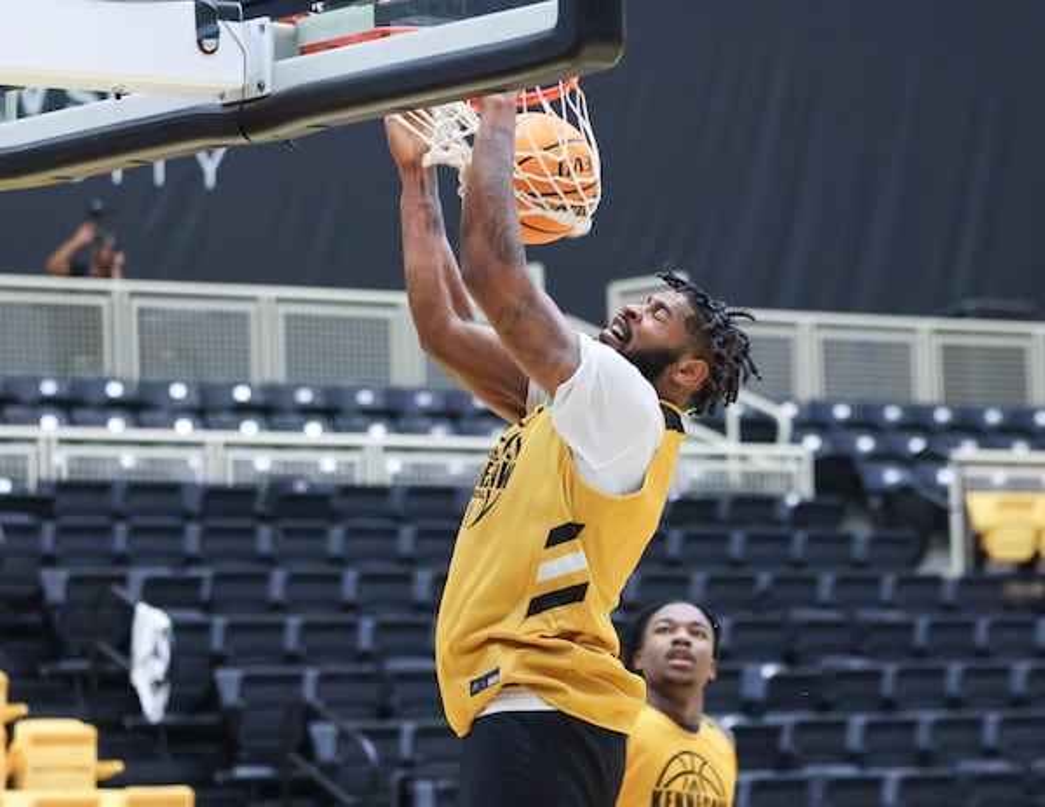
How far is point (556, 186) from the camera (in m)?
6.332
